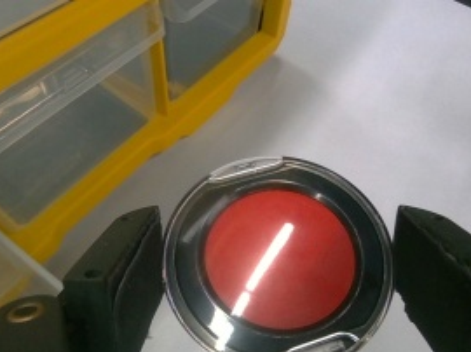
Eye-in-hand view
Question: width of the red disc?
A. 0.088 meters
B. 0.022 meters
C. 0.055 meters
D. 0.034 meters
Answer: D

